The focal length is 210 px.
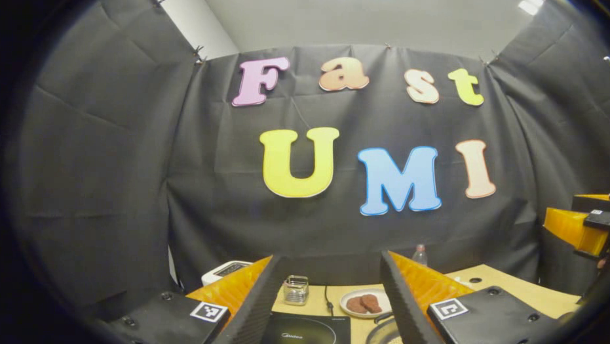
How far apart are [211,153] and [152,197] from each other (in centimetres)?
39.1

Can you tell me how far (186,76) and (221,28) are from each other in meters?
1.784

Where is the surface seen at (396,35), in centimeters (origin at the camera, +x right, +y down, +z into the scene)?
(107.7, -190.5, 187.2)

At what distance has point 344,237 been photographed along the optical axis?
81.9cm

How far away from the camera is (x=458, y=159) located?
0.792m

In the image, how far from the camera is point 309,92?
99.4 centimetres

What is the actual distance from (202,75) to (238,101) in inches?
16.97

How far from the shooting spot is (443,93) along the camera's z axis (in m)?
0.888

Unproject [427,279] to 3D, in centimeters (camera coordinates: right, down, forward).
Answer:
(6.7, 7.1, 8.9)

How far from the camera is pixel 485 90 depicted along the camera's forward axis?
82.0cm

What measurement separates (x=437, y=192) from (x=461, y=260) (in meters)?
0.403

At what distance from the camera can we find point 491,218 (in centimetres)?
67.3

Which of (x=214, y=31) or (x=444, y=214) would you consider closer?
(x=444, y=214)

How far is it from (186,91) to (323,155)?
3.191 feet

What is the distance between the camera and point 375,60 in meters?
1.005

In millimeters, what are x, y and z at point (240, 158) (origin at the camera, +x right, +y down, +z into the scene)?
(-299, -68, 937)

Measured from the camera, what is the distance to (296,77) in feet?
3.390

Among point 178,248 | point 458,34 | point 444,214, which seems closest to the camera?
point 444,214

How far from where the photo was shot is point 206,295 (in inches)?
3.31

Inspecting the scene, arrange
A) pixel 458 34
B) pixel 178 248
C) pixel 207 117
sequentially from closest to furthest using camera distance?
1. pixel 178 248
2. pixel 207 117
3. pixel 458 34

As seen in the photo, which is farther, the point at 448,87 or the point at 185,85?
the point at 185,85

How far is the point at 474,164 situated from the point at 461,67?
0.764m

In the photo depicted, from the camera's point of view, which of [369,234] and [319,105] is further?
[319,105]
